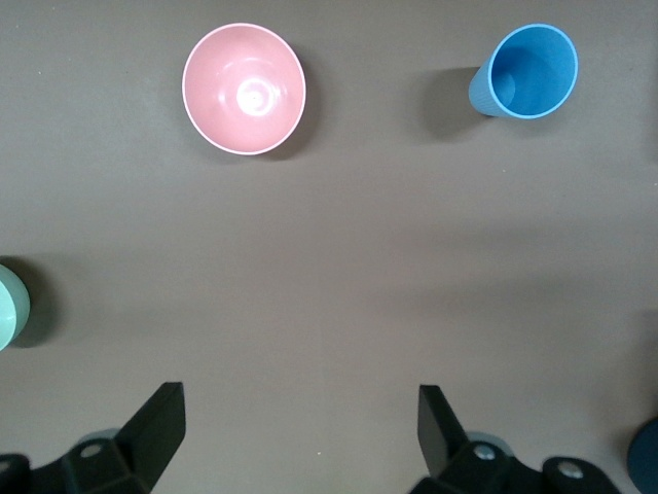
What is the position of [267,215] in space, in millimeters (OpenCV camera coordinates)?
(-82, -42, 512)

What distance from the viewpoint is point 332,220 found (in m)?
0.510

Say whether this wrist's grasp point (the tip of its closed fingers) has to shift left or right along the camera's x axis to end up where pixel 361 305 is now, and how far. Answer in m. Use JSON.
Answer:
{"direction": "right", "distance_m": 0.051}

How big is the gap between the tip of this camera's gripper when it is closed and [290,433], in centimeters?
46.9

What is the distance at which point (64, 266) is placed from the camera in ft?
1.757

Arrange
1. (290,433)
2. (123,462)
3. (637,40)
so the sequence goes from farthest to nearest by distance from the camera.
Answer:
(290,433), (637,40), (123,462)

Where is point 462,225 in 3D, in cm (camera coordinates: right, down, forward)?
(16.6, -2.9, 50.6)

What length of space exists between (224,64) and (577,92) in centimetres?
41.5

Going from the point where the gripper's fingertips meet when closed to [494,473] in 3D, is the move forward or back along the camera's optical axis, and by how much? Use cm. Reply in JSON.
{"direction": "back", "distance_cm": 6.8}

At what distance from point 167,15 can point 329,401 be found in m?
0.538

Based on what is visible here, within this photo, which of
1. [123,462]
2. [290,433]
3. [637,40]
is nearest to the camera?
[123,462]

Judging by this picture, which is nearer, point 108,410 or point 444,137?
point 444,137

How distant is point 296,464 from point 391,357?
223 mm

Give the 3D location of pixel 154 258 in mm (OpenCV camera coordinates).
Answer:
(-236, 14, 529)

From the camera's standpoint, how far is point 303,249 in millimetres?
519

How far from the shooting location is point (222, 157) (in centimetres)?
49.8

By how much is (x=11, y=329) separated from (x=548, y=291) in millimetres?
700

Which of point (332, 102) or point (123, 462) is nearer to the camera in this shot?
point (123, 462)

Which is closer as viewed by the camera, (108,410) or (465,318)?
(465,318)

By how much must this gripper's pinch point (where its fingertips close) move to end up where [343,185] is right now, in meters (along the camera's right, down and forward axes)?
(0.026, -0.139, 0.337)

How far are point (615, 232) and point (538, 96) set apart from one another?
215 mm

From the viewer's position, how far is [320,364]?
0.554 metres

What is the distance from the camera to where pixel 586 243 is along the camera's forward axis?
1.660 feet

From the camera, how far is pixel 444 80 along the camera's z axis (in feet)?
1.542

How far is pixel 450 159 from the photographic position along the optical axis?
1.605ft

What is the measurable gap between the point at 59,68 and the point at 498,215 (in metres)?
0.572

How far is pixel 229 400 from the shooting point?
57.1 cm
